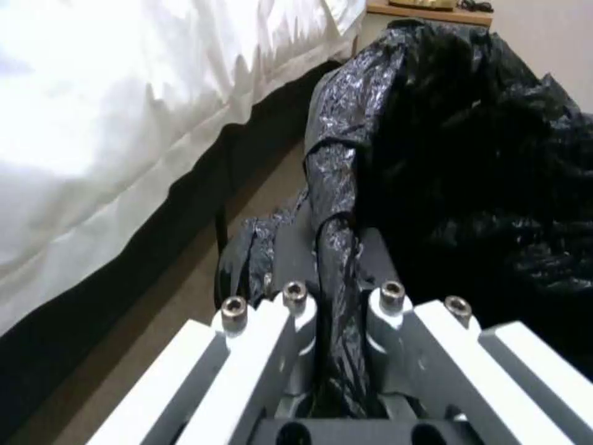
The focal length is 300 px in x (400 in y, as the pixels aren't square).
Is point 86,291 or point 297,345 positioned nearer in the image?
point 297,345

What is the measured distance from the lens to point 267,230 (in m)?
0.15

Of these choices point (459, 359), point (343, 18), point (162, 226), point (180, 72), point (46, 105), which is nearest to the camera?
point (459, 359)

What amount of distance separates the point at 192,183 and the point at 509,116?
43.9 centimetres

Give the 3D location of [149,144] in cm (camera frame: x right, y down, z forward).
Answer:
(-14.7, -5.7, 30.4)

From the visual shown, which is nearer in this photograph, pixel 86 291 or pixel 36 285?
pixel 36 285

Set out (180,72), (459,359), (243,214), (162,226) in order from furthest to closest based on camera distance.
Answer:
1. (243,214)
2. (162,226)
3. (180,72)
4. (459,359)

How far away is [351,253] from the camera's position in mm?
99

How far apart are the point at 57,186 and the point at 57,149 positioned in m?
0.02

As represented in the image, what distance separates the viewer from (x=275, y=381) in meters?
0.08

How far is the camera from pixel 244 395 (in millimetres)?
65

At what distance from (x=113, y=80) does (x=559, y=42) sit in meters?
1.46

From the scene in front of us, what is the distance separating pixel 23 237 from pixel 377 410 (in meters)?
0.26

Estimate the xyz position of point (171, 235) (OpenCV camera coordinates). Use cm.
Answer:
(-19.4, 1.8, 47.4)

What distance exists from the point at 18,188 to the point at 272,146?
614 millimetres

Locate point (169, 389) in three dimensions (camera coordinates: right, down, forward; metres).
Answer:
(-0.028, 0.029, 0.068)

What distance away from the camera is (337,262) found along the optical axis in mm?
97

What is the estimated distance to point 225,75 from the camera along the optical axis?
1.371 feet

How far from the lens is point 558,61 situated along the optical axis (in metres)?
1.12

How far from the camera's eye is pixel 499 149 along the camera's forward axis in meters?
0.17

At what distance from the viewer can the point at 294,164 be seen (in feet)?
3.91

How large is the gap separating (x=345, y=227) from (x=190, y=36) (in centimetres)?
32.0

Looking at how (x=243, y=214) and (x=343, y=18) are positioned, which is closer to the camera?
(x=343, y=18)
